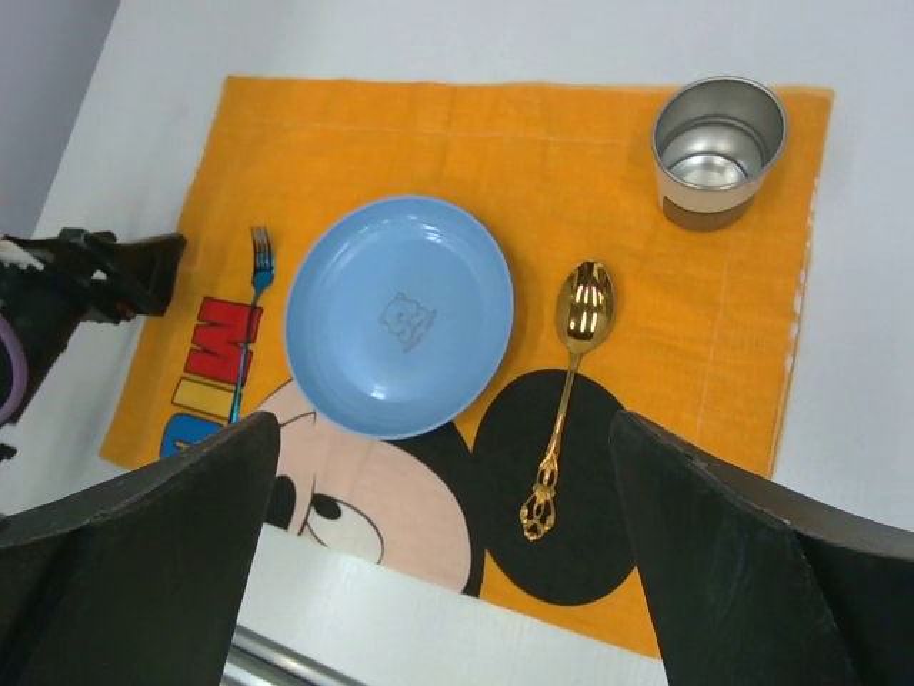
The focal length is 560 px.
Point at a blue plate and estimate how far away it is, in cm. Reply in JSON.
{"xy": [402, 307], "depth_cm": 47.0}
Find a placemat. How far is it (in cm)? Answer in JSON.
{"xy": [547, 163], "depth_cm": 46.0}
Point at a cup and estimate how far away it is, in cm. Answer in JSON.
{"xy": [719, 136], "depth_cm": 39.0}
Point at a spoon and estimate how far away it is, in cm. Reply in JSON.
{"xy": [586, 306], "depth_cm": 40.3}
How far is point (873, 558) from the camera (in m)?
0.060
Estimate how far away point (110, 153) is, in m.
0.631
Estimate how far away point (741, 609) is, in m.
0.085
